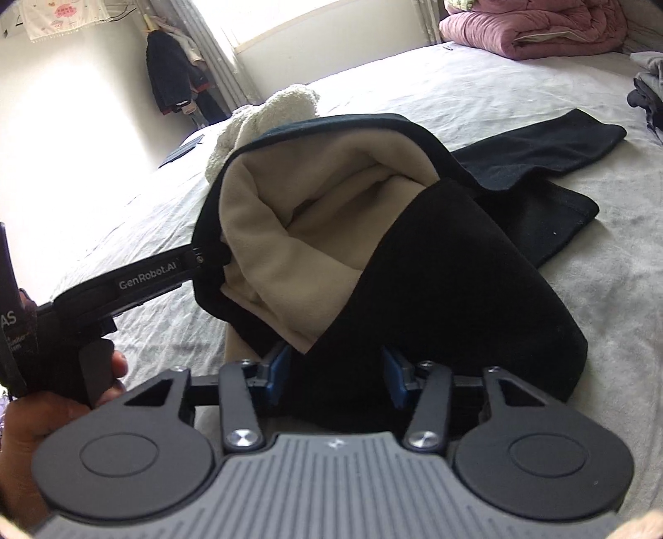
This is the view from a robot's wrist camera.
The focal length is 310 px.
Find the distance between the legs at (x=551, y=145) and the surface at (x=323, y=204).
About 9.7 inches, straight-line.
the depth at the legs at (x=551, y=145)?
The camera is 9.4 inches from the legs at (x=551, y=145).
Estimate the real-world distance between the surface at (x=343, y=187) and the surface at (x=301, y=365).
Best guess: 5.1 inches.
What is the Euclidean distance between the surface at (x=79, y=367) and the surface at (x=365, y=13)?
About 99.6 inches.
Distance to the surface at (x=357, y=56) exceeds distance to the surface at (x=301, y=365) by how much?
It's 68.7 inches farther away.
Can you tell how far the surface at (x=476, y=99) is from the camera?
Estimated at 16.0 inches.
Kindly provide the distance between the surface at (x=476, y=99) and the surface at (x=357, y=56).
About 80.0 inches.
